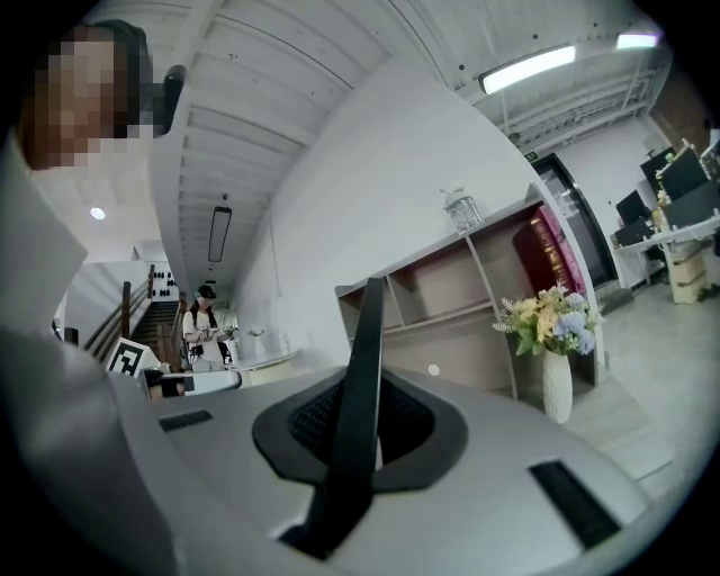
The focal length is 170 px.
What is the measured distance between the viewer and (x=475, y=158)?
504 mm

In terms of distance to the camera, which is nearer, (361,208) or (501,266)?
(501,266)

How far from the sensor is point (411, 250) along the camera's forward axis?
0.714 metres

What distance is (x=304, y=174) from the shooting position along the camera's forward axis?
4.367 ft

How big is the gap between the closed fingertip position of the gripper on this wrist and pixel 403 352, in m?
0.706

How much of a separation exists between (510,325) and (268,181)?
7.803 ft

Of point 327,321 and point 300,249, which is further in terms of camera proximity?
point 300,249

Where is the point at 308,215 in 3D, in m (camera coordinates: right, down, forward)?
(-0.438, -0.552, 1.254)

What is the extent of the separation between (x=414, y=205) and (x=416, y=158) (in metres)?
0.244

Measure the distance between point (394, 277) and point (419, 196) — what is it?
0.378m

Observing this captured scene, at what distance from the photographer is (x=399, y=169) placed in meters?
0.726

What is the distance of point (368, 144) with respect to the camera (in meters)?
0.849

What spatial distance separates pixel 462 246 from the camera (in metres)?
0.542

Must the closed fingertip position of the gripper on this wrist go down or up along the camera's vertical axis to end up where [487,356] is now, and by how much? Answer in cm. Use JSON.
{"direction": "down", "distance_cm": 20.3}

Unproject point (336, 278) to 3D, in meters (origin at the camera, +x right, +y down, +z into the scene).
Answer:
(-0.168, -0.041, 1.033)

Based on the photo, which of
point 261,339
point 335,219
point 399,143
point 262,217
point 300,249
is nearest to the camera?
point 399,143

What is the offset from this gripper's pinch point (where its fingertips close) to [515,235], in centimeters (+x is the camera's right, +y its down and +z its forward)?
(48.0, -20.7, 30.9)

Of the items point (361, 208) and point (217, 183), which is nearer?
point (361, 208)

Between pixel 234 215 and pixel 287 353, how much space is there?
2.084 m

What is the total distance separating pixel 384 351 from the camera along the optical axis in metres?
0.810

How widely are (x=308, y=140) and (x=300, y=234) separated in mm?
863

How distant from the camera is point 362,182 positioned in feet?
2.899

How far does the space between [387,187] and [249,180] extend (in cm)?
176.4

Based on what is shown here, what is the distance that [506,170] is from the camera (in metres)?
0.436

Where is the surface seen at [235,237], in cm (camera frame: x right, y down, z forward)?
(-210.1, -77.2, 234.0)

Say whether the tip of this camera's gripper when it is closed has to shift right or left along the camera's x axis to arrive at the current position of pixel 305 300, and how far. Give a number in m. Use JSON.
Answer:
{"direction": "left", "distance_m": 0.454}

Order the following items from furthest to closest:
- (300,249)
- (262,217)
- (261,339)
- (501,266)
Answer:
(262,217) > (261,339) > (300,249) > (501,266)
